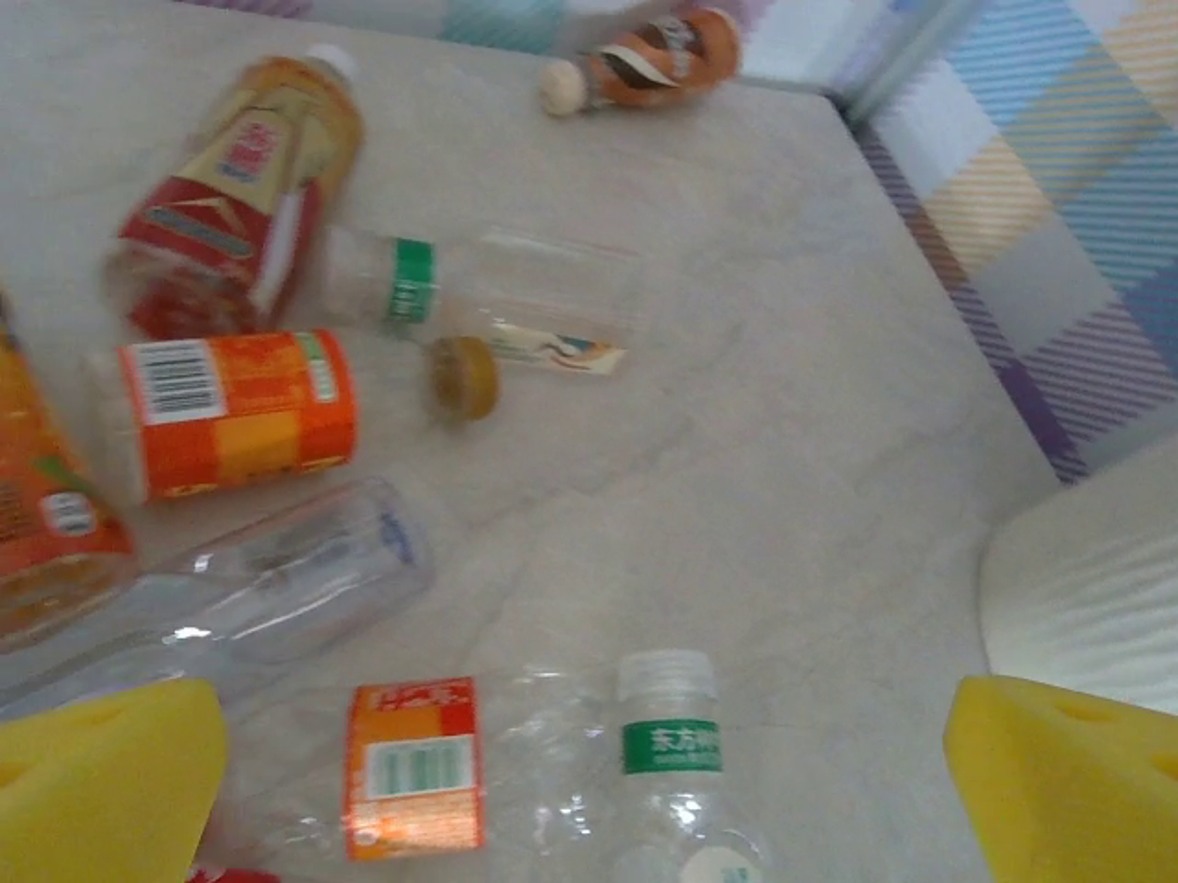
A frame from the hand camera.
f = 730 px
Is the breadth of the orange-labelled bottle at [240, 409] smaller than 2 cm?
No.
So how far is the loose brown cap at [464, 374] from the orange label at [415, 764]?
16.4 cm
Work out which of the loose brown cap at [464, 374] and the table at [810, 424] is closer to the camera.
Pretty sure it's the loose brown cap.
